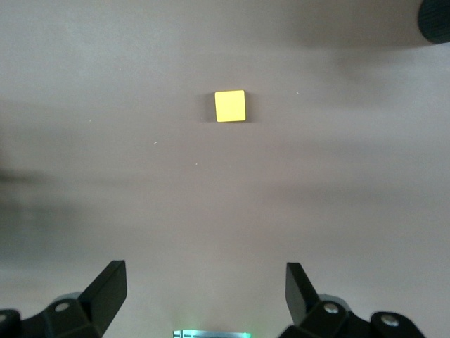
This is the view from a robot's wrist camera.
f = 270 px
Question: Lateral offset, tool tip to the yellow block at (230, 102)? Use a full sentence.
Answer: The left/right gap between the gripper fingers and the yellow block at (230, 102) measures 2.0cm right.

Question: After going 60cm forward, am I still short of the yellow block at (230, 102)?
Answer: No

